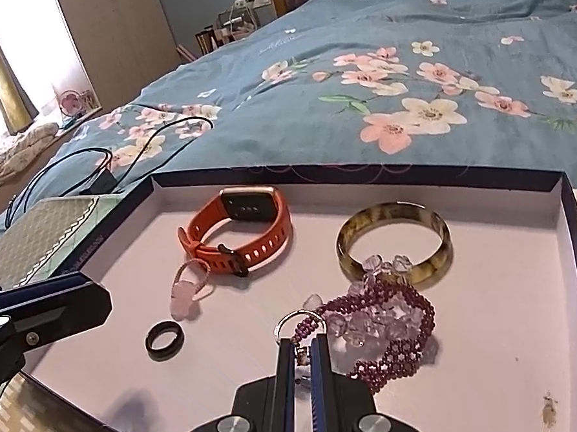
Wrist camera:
The tray at <521, 331> is how far from the orange watch at <233, 203>? (Unit: mm) Answer in a sentence.
The orange watch at <233, 203> and the tray at <521, 331> sit about 187 millimetres from each other.
Hey, how wide's the orange watch? (Unit: mm) Answer in a sentence.
The breadth of the orange watch is about 61 millimetres.
Camera distance of the tray? (Unit: mm) Answer in a sentence.
The estimated depth of the tray from the camera is 153 millimetres.
